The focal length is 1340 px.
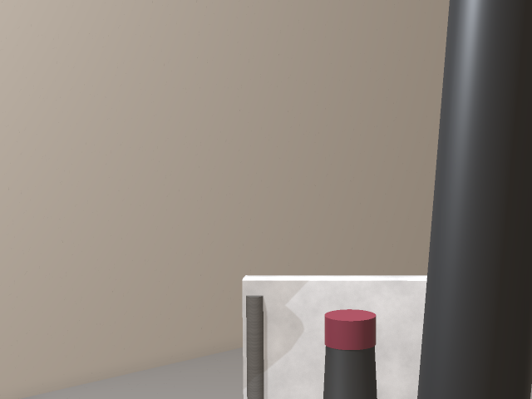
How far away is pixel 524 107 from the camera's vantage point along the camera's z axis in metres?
0.562

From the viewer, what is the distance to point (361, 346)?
30.12 inches

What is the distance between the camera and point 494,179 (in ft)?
1.859

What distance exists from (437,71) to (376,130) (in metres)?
0.439

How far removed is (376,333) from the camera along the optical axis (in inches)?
85.28

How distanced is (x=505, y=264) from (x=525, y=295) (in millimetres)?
18

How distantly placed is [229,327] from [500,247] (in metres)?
4.516

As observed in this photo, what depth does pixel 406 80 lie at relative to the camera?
5.590m

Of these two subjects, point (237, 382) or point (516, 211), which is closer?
point (516, 211)

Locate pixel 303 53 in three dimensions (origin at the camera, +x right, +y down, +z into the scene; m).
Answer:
(0.146, -0.565, 5.176)

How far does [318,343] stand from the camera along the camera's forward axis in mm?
2173

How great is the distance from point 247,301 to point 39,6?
2.440 metres

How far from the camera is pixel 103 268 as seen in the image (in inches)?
182.49

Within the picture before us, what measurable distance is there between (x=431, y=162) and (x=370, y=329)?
503.0cm

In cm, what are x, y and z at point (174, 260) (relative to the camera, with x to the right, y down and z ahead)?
(-33.0, 22.2, 484.6)

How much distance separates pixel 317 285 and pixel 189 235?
2746 millimetres

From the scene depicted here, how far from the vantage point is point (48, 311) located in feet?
14.763

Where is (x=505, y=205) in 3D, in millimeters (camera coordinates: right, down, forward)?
(102, 3, 569)

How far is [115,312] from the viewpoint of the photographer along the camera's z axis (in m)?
4.690

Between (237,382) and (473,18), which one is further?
(237,382)

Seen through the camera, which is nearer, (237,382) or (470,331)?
(470,331)
